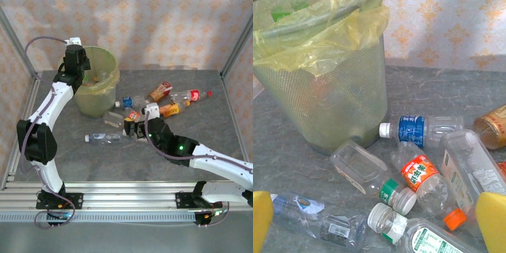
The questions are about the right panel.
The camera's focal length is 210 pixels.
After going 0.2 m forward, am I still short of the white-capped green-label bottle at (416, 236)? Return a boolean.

false

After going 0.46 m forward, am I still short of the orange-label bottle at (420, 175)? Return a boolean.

false

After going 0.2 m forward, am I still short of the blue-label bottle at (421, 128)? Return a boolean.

true

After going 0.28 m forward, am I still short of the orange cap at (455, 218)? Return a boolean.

false

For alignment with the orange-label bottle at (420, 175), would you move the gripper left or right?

right

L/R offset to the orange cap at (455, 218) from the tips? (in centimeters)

11.4 cm right

